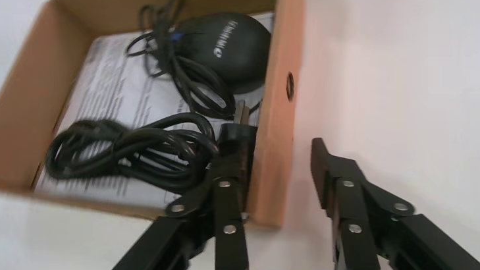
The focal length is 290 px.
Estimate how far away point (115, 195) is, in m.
0.224
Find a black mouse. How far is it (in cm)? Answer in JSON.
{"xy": [222, 40], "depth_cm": 19.4}
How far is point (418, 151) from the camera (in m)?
0.165
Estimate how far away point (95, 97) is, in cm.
26.9
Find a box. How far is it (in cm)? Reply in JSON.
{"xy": [91, 11], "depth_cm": 26.5}
